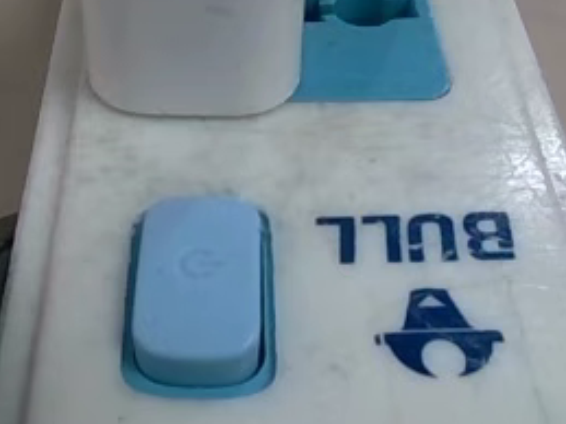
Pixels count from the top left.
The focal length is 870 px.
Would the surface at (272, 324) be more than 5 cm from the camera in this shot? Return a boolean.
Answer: true
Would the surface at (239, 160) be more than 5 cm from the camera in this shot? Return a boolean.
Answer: true
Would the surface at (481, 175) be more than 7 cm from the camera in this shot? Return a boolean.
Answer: true
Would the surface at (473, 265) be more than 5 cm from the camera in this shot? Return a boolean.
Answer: true
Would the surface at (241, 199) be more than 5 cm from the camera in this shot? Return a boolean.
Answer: true
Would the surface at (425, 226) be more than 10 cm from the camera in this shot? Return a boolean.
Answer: false
